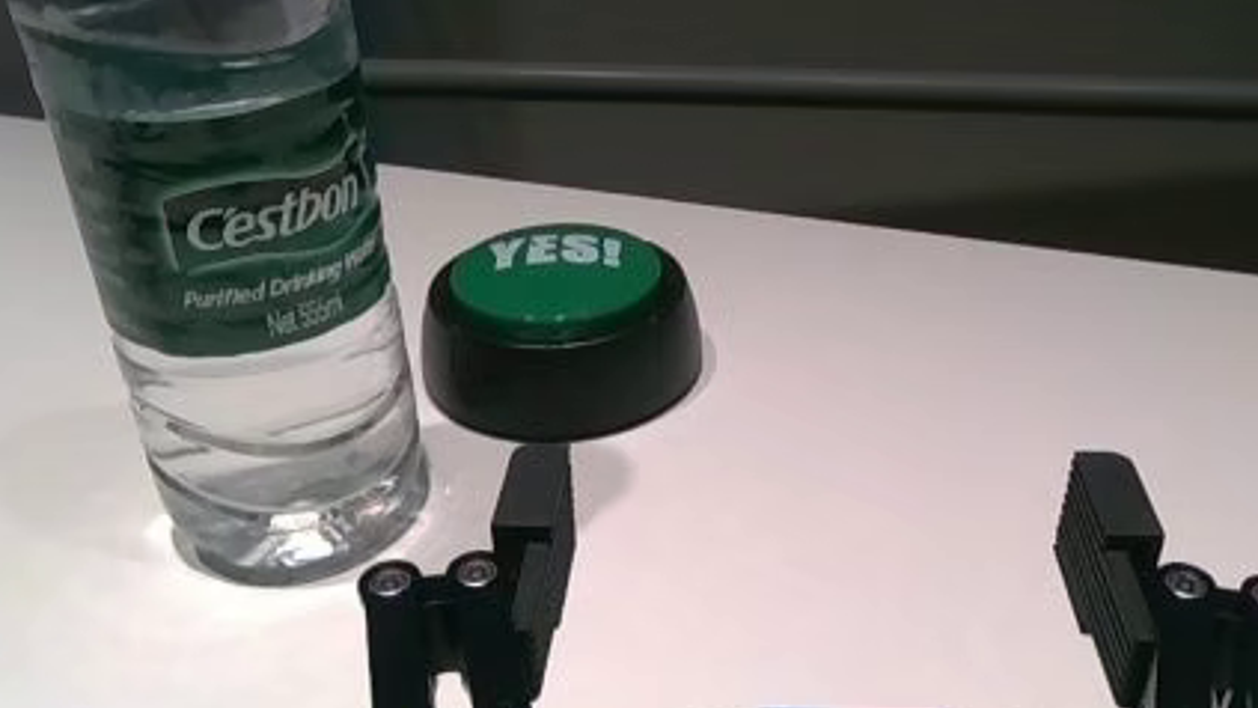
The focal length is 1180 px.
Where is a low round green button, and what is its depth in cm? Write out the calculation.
Location: (560, 325)
Edge pixels: (423, 333), (700, 333)
Size in the image = 700 - 423 = 277 px
True size ≈ 7.8 cm
Depth = focal length · true size / size in the image = 1180 · 7.8 / 277 = 33.2 cm
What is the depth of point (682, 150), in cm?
91.5
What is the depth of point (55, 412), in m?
0.344
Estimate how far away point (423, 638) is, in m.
0.138
